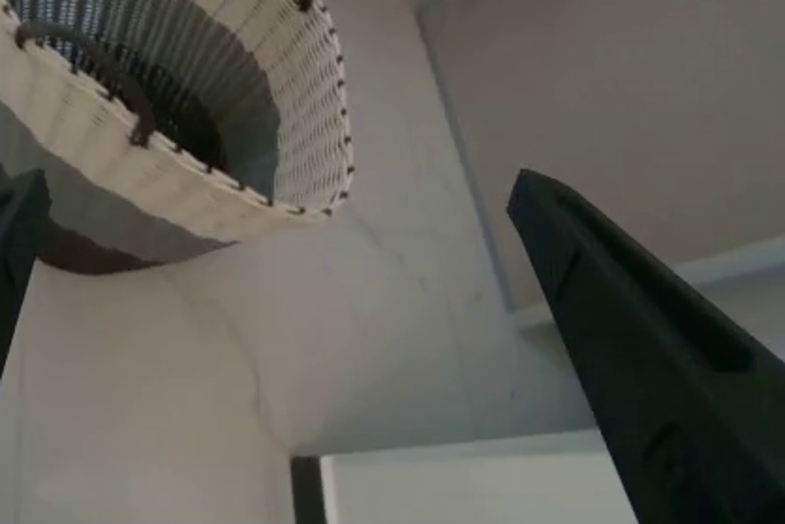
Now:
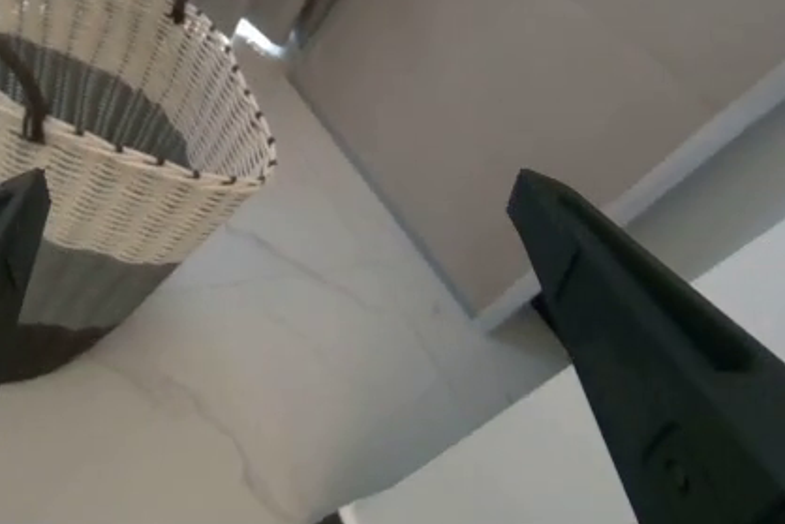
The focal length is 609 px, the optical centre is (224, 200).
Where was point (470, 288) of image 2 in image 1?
[519, 285]
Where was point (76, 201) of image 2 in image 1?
[165, 192]
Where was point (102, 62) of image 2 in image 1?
[223, 18]
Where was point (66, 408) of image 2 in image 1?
[124, 307]
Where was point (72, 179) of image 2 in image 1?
[165, 177]
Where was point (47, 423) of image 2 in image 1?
[106, 315]
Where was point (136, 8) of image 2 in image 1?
out of view
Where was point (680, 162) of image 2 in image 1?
[775, 251]
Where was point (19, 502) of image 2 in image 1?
[72, 374]
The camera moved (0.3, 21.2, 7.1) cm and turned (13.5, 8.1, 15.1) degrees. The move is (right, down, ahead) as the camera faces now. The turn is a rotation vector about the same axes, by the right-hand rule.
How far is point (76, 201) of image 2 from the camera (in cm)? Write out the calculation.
In image 1: (165, 192)
Lens distortion: small
Corrected for the turn = (165, 192) rotated by (-13.5, -8.1, -15.1) degrees = (93, 366)
Shift in y = 366 − 201 = 165 px
Pixels from centre = 366 − 200 = 166 px
Depth = (focal length × move down − pixels from centre × move ahead) ÷ shift = (609 × 21.2 − 166 × 7.1) ÷ 165 = (12910.8 − 1178.6) ÷ 165 = 11732.2 ÷ 165 = 71.1 cm
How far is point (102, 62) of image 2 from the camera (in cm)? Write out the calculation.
In image 1: (223, 18)
Lens distortion: small
Corrected for the turn = (223, 18) rotated by (-13.5, -8.1, -15.1) degrees = (111, 181)
Shift in y = 181 − 62 = 119 px
Pixels from centre = 181 − 200 = -19 px
Depth = (focal length × move down − pixels from centre × move ahead) ÷ shift = (609 × 21.2 − (-19) × 7.1) ÷ 119 = (12910.8 − (-134.9)) ÷ 119 = 13045.7 ÷ 119 = 109.6 cm
